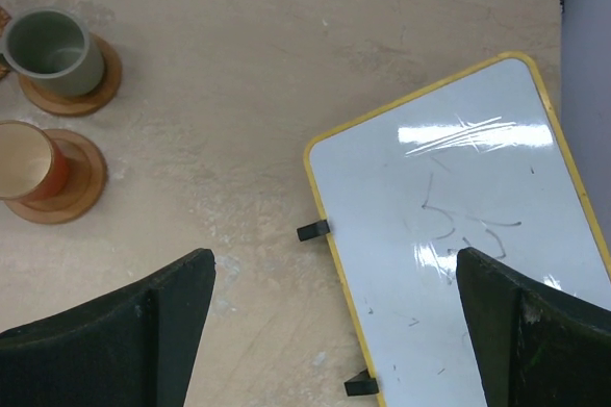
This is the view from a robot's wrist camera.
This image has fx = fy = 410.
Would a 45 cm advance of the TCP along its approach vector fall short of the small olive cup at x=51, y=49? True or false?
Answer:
false
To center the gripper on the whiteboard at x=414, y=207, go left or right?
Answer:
right
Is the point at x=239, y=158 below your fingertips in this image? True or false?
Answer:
false
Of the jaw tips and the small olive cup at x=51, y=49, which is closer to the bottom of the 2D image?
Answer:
the jaw tips
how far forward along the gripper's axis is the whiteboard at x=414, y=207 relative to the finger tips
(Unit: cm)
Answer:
14.1 cm
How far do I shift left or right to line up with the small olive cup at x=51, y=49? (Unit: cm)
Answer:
left 26.7 cm
